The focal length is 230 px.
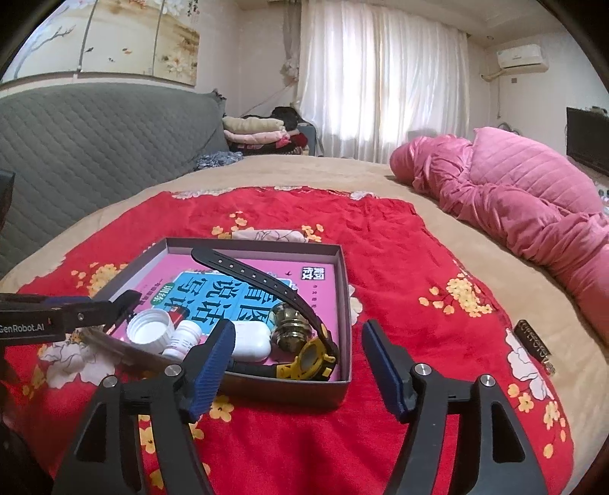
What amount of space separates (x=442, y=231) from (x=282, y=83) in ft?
8.81

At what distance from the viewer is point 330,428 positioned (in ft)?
0.48

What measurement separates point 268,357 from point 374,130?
280.5 cm

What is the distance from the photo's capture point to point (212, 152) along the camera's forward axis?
1.48 meters

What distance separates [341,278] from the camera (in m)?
0.29

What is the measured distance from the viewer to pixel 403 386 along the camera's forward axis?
0.07 metres

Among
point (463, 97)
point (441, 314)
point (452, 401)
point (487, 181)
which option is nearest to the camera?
point (452, 401)

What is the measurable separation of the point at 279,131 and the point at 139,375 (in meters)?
1.94

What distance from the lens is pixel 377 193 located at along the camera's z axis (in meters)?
0.78

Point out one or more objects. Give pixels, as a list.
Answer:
- rigid tag (534, 342)

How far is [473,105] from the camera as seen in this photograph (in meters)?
1.88

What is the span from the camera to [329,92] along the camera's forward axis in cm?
217.8

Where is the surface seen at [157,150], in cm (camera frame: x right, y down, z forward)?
(-72.3, -56.0, 94.0)

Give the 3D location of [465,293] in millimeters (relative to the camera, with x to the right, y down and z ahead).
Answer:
(236, 46, 273)

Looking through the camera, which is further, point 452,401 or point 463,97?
point 463,97

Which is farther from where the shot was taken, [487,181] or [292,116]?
[292,116]

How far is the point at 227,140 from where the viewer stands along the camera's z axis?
1.72 m

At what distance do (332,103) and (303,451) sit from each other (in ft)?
9.54
